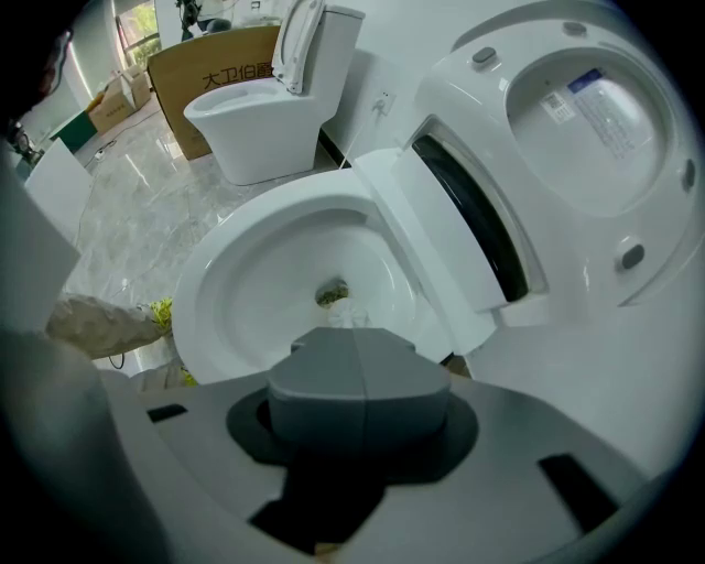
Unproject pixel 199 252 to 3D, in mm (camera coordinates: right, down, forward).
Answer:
(-216, -38, 186)

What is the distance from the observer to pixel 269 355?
278mm

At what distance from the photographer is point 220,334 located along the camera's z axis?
0.21 metres

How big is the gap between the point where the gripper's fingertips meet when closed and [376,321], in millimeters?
286

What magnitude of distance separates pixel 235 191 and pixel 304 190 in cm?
64.7

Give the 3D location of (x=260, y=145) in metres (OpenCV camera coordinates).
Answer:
(-0.355, -0.519, 0.494)

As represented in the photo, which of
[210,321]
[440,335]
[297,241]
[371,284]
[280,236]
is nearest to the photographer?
[210,321]

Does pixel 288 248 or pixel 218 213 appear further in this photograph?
pixel 218 213

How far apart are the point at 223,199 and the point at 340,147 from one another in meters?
0.62

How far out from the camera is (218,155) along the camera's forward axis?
0.47m

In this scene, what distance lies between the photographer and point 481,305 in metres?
0.22

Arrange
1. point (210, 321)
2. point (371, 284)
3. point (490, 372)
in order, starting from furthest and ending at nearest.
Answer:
point (490, 372), point (371, 284), point (210, 321)

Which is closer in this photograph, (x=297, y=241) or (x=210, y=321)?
(x=210, y=321)

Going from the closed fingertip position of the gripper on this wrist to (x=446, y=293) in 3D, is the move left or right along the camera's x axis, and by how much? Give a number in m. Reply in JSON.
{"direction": "right", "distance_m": 0.154}

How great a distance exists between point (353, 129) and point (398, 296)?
2.416ft

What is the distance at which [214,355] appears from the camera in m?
0.17

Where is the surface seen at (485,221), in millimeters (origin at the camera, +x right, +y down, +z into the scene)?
(183, -79, 187)

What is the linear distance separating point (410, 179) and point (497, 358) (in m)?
0.63

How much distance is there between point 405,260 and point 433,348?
18.5 centimetres

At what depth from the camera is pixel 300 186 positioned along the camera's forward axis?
0.26 meters

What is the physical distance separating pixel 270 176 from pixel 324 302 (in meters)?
0.66

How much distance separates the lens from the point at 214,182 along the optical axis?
2.002ft

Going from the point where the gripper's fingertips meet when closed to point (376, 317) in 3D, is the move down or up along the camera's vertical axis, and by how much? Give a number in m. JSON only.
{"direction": "down", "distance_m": 0.038}

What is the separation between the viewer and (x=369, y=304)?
1.355 feet

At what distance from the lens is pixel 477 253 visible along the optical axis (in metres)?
0.20

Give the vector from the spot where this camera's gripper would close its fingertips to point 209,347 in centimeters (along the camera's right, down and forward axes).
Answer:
(-18.3, 3.8, 6.7)
